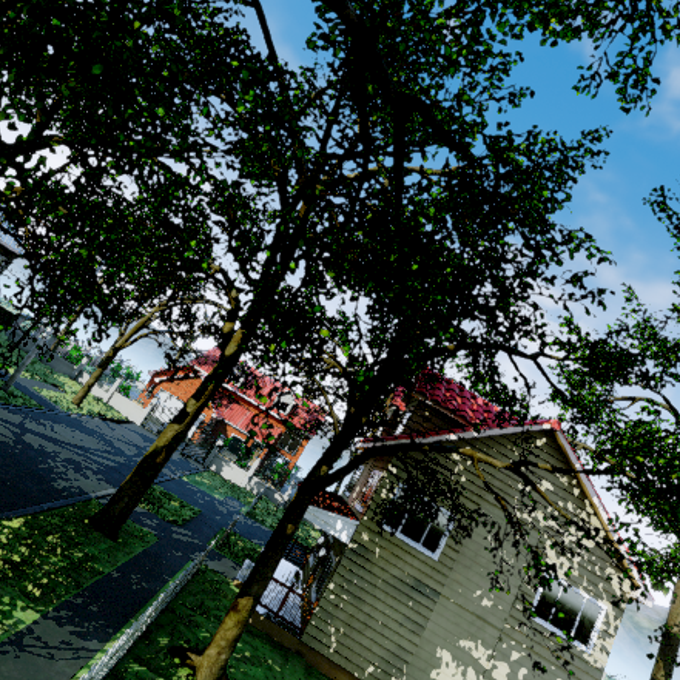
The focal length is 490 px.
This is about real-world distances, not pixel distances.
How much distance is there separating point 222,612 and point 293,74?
1565cm

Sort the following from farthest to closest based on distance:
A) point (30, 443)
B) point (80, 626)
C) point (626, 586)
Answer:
point (30, 443) → point (626, 586) → point (80, 626)

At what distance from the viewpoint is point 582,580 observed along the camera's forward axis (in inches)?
609

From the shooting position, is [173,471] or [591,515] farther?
[173,471]

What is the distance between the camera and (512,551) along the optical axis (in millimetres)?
15508

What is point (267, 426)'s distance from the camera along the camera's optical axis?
8590mm

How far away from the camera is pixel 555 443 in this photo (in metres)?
16.2

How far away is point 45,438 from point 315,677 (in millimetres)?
14506

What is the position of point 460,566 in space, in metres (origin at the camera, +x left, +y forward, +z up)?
(-3.58, 15.32, -6.68)

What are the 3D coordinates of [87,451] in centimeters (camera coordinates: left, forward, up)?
(1163, 2301, -502)

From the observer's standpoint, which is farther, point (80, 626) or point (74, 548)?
point (74, 548)

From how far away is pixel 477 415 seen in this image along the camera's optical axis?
1675 cm

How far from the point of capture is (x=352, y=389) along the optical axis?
513 inches

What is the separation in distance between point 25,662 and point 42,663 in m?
0.29

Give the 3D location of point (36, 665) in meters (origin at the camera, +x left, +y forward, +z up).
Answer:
(4.90, 8.34, -5.20)

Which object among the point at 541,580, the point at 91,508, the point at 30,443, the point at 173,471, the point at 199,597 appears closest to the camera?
the point at 541,580

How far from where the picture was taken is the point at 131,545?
15413 millimetres

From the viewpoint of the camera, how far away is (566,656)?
15.0 metres

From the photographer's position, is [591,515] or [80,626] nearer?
[80,626]

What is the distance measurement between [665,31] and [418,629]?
2190cm

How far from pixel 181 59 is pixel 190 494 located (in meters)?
24.5

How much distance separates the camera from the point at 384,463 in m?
16.7

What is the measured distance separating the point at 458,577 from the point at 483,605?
1.01 metres
